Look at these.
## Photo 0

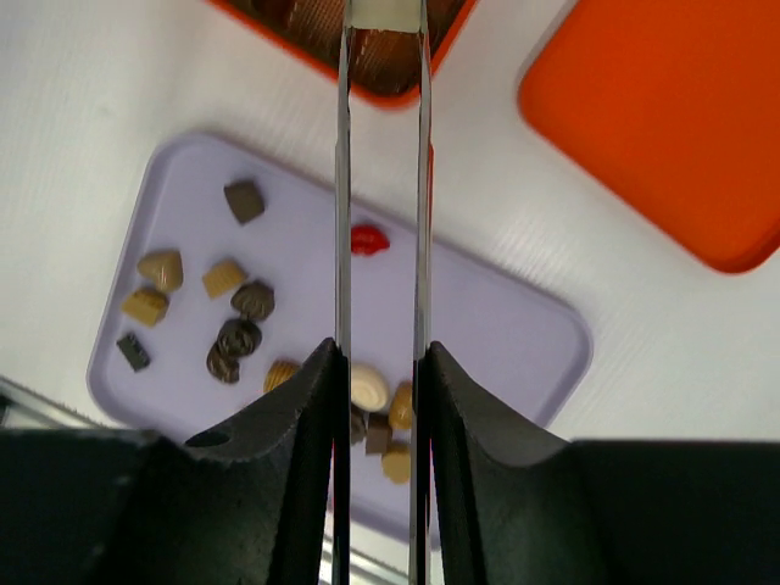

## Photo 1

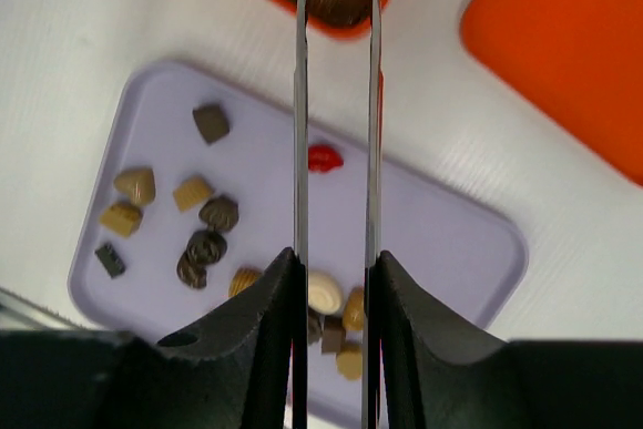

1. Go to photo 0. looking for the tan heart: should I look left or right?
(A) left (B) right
(A)
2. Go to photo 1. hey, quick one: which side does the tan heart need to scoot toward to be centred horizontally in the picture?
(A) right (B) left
(A)
